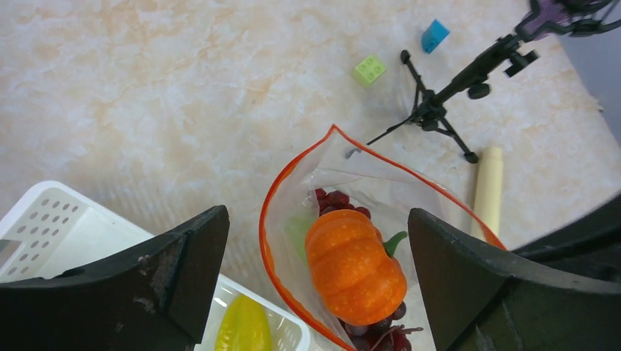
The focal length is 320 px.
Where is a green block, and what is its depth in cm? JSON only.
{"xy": [369, 69], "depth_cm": 45.3}
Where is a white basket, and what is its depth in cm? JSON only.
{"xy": [61, 232], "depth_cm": 34.2}
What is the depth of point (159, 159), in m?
0.391
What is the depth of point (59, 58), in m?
0.395
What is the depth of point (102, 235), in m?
0.360
